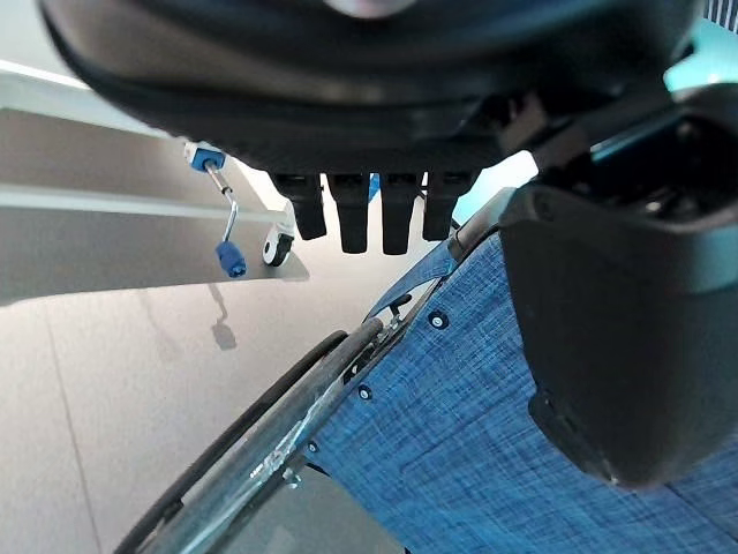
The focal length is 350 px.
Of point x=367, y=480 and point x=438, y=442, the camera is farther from point x=367, y=480.
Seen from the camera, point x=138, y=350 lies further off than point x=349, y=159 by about 58 cm.
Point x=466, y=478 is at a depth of 28 cm.
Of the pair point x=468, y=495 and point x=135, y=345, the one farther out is point x=135, y=345.
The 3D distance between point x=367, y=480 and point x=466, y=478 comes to 11 cm.
